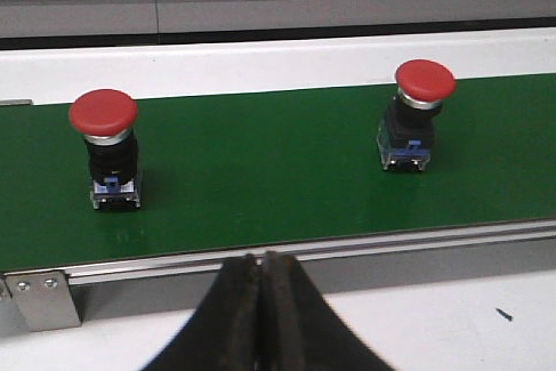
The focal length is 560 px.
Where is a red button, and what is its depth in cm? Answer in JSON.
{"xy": [102, 113], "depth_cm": 31.0}
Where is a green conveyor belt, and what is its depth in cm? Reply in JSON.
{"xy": [276, 167], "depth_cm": 39.8}
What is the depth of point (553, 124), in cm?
43.8
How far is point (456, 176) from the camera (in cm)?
39.8
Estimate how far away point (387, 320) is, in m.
0.398
